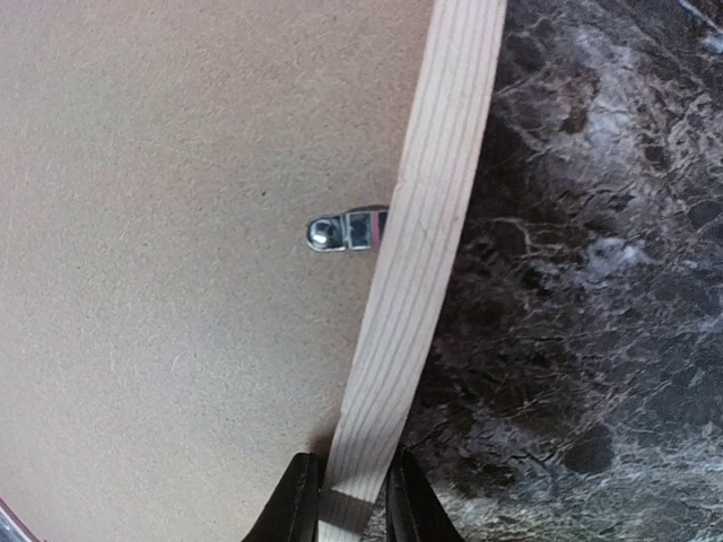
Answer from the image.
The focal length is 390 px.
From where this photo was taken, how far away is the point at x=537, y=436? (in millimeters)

90

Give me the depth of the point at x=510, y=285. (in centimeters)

8.7

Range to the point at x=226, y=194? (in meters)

0.097

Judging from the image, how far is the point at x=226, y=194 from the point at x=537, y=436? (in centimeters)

10.5

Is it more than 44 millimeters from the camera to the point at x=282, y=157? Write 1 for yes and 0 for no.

1

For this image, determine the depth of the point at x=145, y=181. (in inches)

4.0

